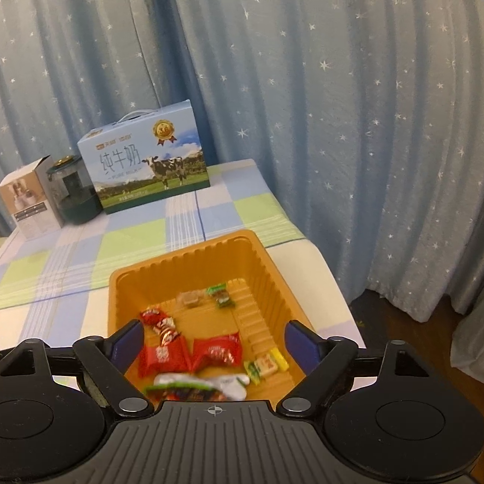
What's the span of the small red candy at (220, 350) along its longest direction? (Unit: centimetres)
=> 5.8 cm
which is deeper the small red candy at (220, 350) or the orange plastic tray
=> The orange plastic tray
